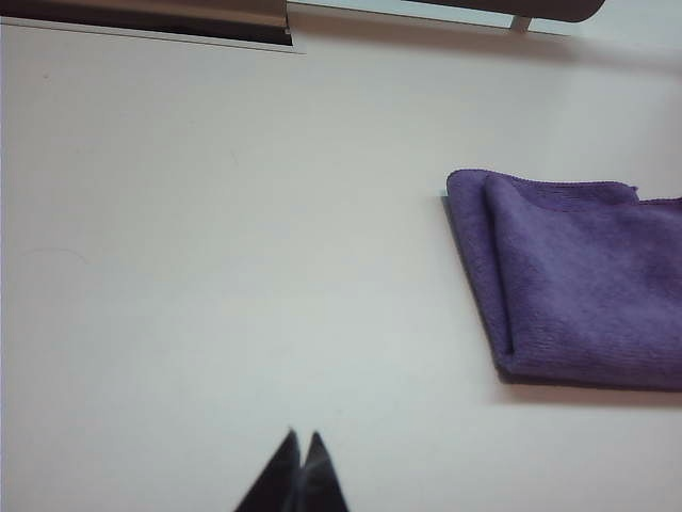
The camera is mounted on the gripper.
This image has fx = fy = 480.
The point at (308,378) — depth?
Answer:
Approximately 216 millimetres.
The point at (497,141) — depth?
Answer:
Approximately 412 millimetres.
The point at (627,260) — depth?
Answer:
Approximately 296 millimetres.
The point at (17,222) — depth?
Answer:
Approximately 256 millimetres.
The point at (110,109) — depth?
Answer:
Approximately 353 millimetres.
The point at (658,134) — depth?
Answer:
Approximately 476 millimetres.
